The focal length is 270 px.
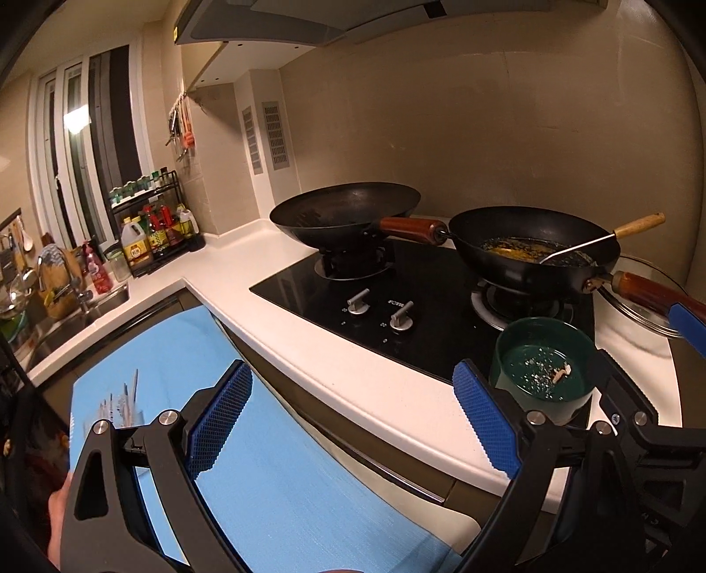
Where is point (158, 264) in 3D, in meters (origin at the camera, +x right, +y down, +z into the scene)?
(-0.926, -0.109, 1.044)

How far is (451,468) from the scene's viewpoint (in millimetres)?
234

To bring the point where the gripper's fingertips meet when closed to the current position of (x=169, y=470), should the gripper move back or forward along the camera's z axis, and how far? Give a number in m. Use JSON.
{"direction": "back", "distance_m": 0.084}

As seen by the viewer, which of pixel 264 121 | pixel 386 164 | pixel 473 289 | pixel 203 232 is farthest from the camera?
pixel 203 232

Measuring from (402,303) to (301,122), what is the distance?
2.810 feet

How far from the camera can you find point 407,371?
36.1 centimetres

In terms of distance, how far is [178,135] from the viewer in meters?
0.892

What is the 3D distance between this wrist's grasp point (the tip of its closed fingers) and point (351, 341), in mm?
309

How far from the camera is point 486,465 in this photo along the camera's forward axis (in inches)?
8.41

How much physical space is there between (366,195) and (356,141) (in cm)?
23.9

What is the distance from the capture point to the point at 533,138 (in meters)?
0.469

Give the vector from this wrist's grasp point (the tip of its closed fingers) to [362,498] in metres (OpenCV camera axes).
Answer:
(0.011, 0.219, 0.122)

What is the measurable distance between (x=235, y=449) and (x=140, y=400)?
0.287 m

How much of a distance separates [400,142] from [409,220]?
49.1 cm

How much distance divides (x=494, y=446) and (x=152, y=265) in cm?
139.2

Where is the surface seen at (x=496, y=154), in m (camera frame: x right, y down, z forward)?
(0.359, -0.336, 0.557)

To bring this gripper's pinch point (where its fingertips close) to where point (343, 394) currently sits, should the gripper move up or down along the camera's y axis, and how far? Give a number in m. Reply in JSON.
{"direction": "down", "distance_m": 0.108}

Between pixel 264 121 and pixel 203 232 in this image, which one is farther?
pixel 203 232

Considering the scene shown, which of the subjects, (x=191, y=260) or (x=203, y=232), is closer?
(x=191, y=260)

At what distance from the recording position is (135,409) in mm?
385

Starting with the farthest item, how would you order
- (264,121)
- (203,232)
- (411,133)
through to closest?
(203,232) → (264,121) → (411,133)

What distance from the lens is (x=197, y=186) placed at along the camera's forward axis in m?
0.974

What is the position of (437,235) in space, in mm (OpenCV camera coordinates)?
(100, -62, 309)

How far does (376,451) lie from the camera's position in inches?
12.93

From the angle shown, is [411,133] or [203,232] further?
[203,232]

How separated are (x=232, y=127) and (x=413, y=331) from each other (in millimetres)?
1080

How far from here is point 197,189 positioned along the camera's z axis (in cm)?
98.8
